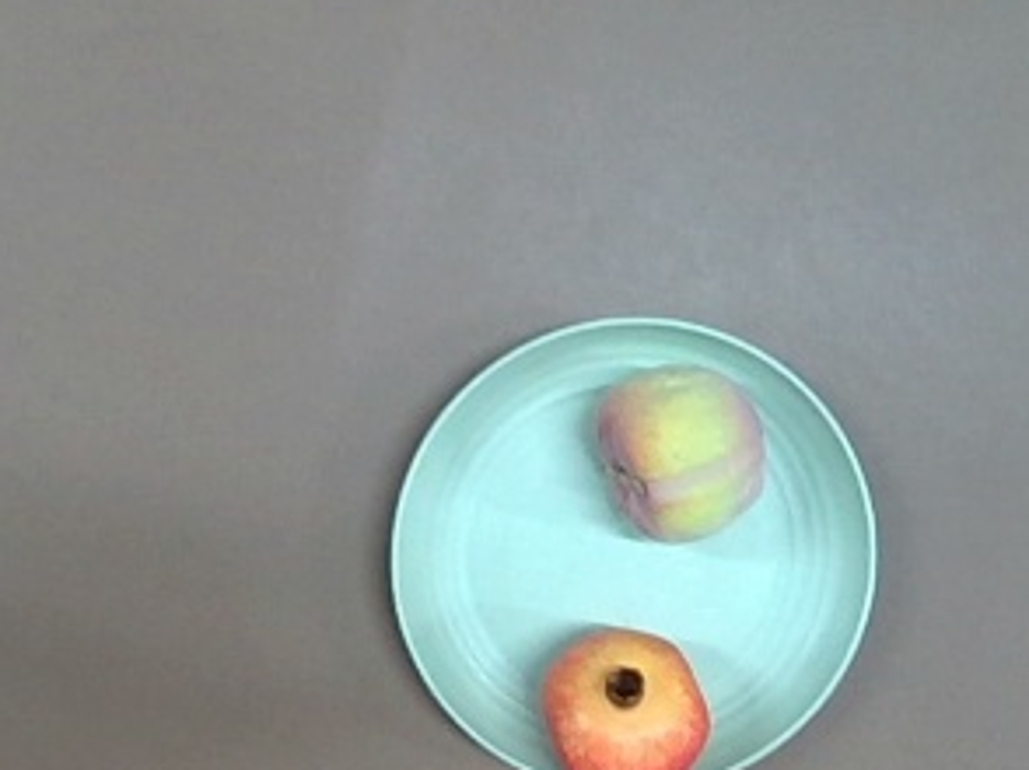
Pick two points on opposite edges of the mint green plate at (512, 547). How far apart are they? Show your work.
Physical span ~ 22.7 cm
Opposite edges: (393, 553), (876, 553)
Span in pixels = 876 - 393 = 483 px
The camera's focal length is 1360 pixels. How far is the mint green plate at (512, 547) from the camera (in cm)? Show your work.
Distance from the camera = focal length * physical span / span in pixels = 1360 * 22.7 / 483 = 63.9 cm
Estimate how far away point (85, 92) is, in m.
0.65
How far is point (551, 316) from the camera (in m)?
0.65
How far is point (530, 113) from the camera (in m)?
0.64
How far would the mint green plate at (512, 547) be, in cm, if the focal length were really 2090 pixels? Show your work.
Distance from the camera = focal length * physical span / span in pixels = 2090 * 22.7 / 483 = 98.2 cm
